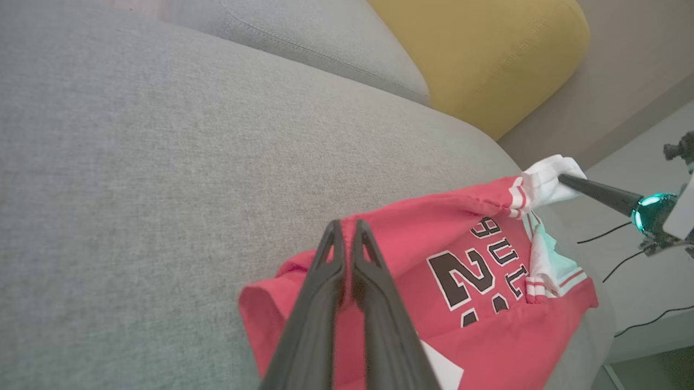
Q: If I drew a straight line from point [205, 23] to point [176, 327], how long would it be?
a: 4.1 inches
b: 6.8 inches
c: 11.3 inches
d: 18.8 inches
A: d
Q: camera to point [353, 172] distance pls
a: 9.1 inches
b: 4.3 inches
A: a
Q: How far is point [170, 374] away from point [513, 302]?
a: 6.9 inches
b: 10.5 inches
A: b
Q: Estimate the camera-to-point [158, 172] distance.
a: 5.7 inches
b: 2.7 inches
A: a
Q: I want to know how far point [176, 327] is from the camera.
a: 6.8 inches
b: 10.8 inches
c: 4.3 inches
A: c
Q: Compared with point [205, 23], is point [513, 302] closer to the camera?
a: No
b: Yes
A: b
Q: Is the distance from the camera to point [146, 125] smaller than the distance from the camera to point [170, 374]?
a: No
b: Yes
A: a
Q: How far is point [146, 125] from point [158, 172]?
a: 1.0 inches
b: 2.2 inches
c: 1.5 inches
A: c
